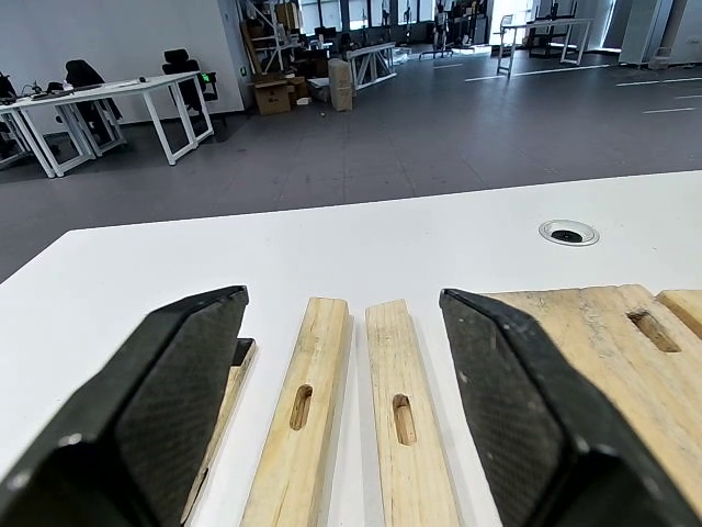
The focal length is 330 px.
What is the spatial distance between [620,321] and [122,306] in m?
0.453

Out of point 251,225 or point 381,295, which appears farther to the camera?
point 251,225

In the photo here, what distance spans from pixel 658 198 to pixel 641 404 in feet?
1.219

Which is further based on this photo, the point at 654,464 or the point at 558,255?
the point at 558,255

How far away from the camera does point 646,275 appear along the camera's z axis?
315 mm

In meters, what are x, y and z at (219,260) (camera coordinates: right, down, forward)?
(-0.163, -0.026, 0.410)

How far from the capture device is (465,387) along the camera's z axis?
8.1 cm

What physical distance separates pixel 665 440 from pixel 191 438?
0.230 metres

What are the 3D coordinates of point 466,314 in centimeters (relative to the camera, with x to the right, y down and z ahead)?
(2.8, 0.8, 8.0)

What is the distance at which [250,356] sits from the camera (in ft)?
0.911

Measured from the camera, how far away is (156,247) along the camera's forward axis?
45.0 cm

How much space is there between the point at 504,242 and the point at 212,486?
0.359 meters

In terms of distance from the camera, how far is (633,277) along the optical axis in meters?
0.316

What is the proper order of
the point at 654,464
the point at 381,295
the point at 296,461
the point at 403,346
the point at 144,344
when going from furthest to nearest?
the point at 381,295 > the point at 403,346 > the point at 296,461 > the point at 144,344 > the point at 654,464

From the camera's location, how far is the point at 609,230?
38.0 centimetres

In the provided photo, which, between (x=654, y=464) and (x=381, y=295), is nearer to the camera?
(x=654, y=464)

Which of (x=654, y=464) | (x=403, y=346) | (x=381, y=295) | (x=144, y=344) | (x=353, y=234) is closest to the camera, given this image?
(x=654, y=464)

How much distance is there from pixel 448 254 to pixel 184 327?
34.2cm

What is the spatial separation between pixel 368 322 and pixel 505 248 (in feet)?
0.654

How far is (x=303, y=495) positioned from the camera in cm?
17.3

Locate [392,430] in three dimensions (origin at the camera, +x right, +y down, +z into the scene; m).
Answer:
(0.024, 0.089, 0.197)

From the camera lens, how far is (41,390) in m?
0.275

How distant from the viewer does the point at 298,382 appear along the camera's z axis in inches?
9.08
